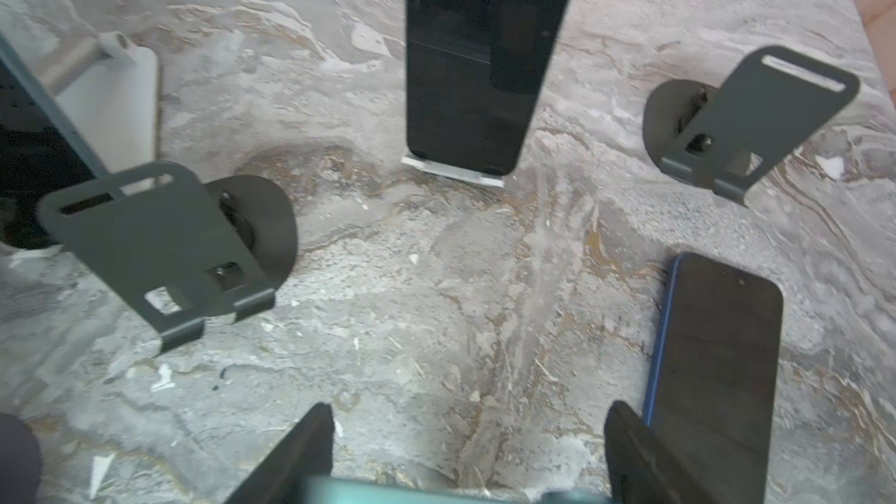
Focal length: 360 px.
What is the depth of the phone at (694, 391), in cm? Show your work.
Physical size: about 7.6 cm
Edges: (648, 387), (773, 400)
Size in the image = sqrt((773 - 648)^2 + (400 - 387)^2) = 126 px
Depth = focal length * physical size / size in the image = 360 * 7.6 / 126 = 21.7 cm
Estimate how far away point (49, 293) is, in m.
0.216
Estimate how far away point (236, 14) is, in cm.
27.6
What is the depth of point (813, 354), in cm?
23.2
